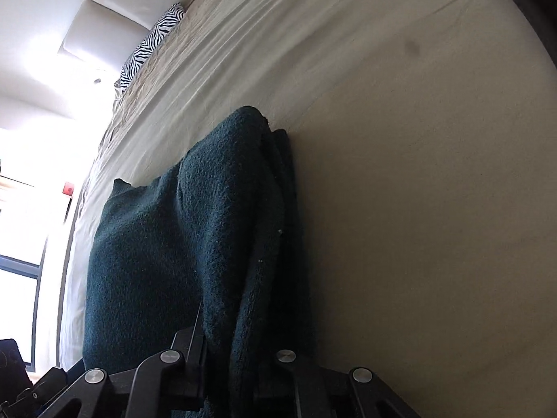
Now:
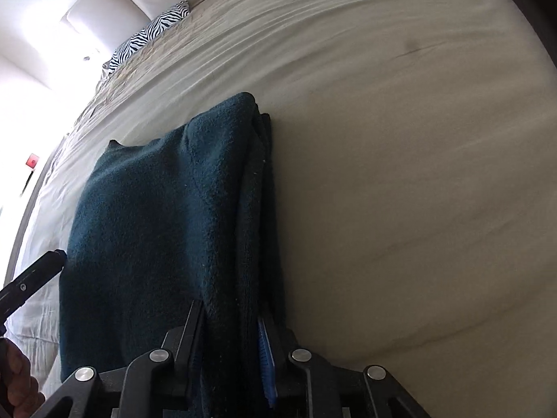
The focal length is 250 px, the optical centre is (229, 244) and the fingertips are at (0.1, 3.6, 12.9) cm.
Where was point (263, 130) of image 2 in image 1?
[277, 153]
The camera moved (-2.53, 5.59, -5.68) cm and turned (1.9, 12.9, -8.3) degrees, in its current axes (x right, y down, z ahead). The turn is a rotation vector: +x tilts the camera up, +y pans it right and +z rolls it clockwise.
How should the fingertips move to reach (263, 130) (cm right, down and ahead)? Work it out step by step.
Match in image 1: (277, 153)
Lens distortion: too large to triangulate
Estimated depth ≈ 18.6 cm
Right of the camera ≈ 2.7 cm
Down from the camera ≈ -9.2 cm
Offset = (right, down, depth) - fingertips = (2.7, -9.2, 18.6) - (0.1, 3.6, 12.9) = (2.6, -12.8, 5.7) cm
Between the fingers? no
